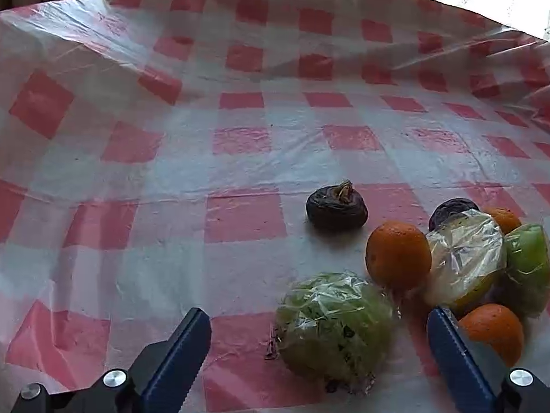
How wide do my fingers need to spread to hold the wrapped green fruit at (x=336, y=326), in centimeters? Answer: 5.6 cm
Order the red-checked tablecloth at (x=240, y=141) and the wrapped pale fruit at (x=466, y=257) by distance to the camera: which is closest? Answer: the wrapped pale fruit
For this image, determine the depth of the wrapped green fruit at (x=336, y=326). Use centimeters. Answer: 13.4 cm
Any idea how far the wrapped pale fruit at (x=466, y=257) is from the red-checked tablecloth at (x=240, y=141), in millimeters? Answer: 231 mm
